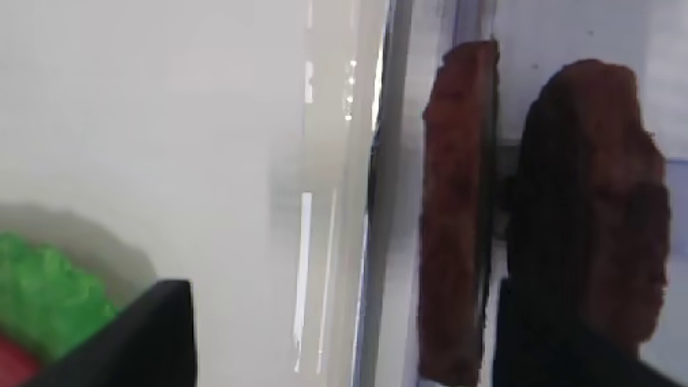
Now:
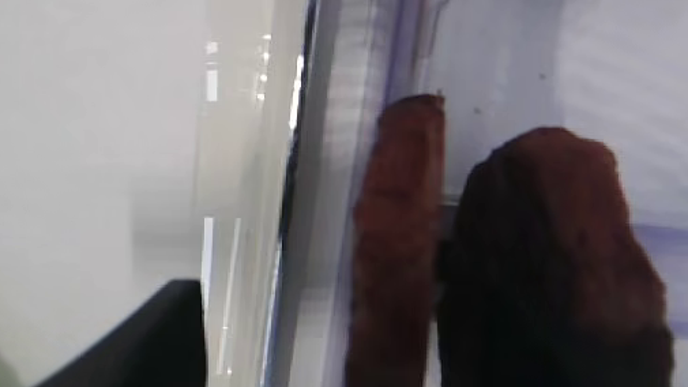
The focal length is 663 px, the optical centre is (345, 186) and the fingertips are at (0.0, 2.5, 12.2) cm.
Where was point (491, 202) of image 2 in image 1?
[540, 127]
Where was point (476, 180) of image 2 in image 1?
[530, 117]
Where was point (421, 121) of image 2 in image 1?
[474, 50]
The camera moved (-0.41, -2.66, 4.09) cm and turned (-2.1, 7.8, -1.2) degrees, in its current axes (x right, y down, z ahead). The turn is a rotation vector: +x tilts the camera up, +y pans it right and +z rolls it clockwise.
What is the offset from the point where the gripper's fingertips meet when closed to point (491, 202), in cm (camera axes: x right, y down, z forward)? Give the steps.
Same point in image 1: (540, 127)
Lens distortion: small
Corrected for the turn = (540, 127) rotated by (2.1, -7.8, 1.2) degrees = (447, 108)
Parallax in y = 108 - 202 = -94 px
Pixels from centre = 108 - 186 = -78 px
Depth = (focal length * move down - pixels from centre * move ahead) / parallax = (663 * (-2.66) - (-78) * 4.09) / (-94) = (-1763.58 - (-319.02)) / (-94) = -1444.56 / (-94) = 15.4 cm
Right of the camera = (x - centre x) * depth / focal length = (491 - 345) * 15.4 / 663 = 3.4 cm
Down from the camera = (y - centre y) * depth / focal length = (202 - 186) * 15.4 / 663 = 0.4 cm
Offset = (right, down, depth) - fingertips = (3.4, 0.4, 15.4) - (0.0, 2.5, 12.2) = (3.4, -2.1, 3.2) cm
Between the fingers? no
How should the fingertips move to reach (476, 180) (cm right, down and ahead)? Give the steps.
Same point in image 1: (530, 117)
Lens distortion: small
Corrected for the turn = (530, 117) rotated by (2.1, -7.8, 1.2) degrees = (438, 97)
Parallax in y = 97 - 180 = -83 px
Pixels from centre = 97 - 186 = -89 px
Depth = (focal length * move down - pixels from centre * move ahead) / parallax = (663 * (-2.66) - (-89) * 4.09) / (-83) = (-1763.58 - (-364.01)) / (-83) = -1399.57 / (-83) = 16.9 cm
Right of the camera = (x - centre x) * depth / focal length = (476 - 345) * 16.9 / 663 = 3.3 cm
Down from the camera = (y - centre y) * depth / focal length = (180 - 186) * 16.9 / 663 = -0.2 cm
Offset = (right, down, depth) - fingertips = (3.3, -0.2, 16.9) - (0.0, 2.5, 12.2) = (3.3, -2.7, 4.7) cm
Between the fingers? no
